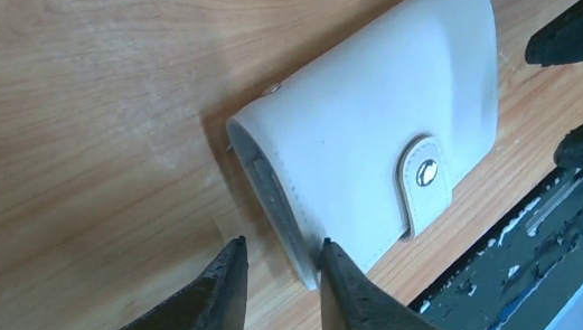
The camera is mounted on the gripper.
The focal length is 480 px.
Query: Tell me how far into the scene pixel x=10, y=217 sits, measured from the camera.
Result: 112 millimeters.
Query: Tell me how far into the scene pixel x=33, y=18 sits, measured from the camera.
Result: 106 millimeters.
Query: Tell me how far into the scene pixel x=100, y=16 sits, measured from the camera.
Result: 115 millimeters.
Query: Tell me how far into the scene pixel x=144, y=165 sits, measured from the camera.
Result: 130 millimeters.
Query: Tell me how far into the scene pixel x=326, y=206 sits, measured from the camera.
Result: 144 millimeters.
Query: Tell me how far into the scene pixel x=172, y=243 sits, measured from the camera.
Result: 141 millimeters.
